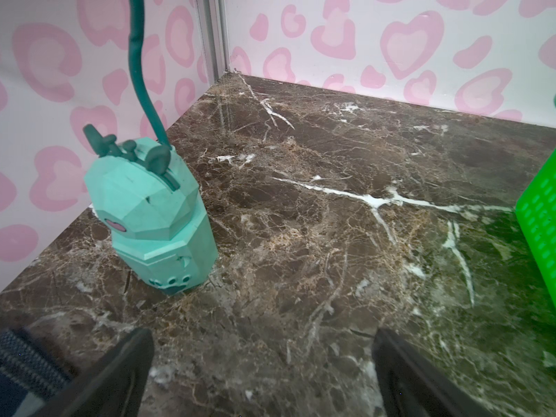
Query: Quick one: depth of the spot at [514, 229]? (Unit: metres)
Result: 0.220
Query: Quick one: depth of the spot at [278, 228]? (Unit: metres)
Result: 0.211
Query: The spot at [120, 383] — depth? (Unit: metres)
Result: 0.073
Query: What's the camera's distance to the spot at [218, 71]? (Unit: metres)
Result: 0.417
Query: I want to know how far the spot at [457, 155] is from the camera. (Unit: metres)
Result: 0.283
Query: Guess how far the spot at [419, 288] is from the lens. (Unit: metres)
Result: 0.183
